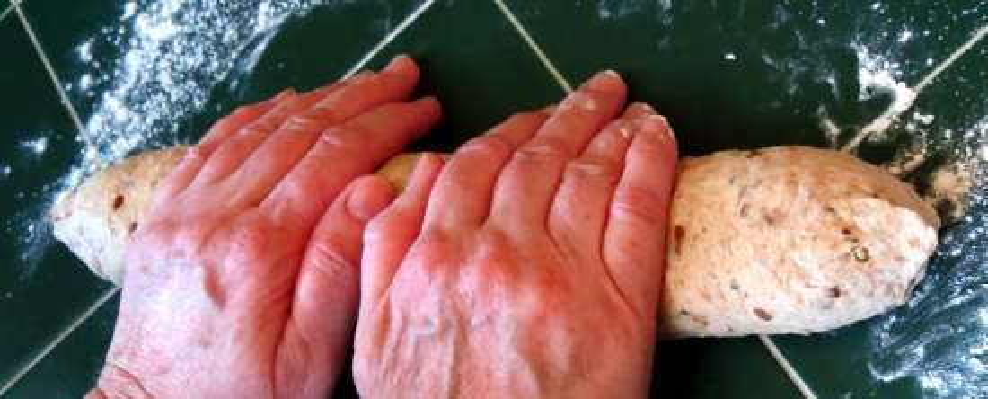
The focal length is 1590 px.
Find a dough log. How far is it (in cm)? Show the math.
Pixel: (719, 239)
Opposite edges: (58, 211), (935, 247)
Size in pixels = sqrt((935 - 58)^2 + (247 - 211)^2) = 878 px
Actual size: about 28.5 cm
Distance = focal length * actual size / size in pixels = 1590 * 28.5 / 878 = 51.6 cm
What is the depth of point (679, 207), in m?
0.535
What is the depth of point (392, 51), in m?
0.683
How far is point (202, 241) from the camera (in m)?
0.586
